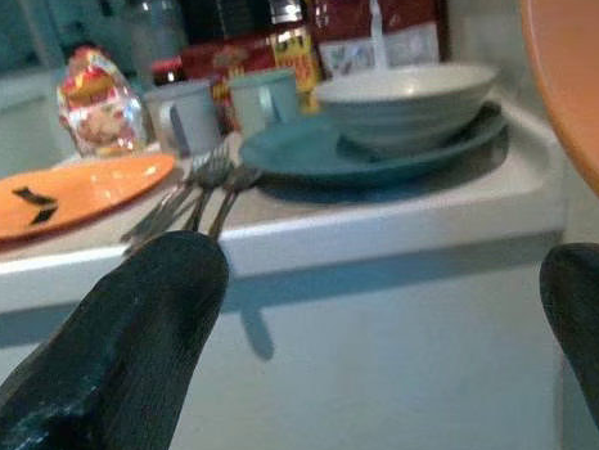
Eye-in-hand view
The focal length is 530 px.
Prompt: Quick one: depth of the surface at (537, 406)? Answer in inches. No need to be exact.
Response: I'd estimate 17in.

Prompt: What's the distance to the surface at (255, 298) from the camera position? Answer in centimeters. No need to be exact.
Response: I'd say 41cm.

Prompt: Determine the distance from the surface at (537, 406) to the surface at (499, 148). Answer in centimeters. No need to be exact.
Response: About 23cm.

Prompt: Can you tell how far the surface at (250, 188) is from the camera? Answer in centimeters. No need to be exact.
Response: Roughly 47cm.

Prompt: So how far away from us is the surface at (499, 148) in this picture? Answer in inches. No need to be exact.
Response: Close to 16in.

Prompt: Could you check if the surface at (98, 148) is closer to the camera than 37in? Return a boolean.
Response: True

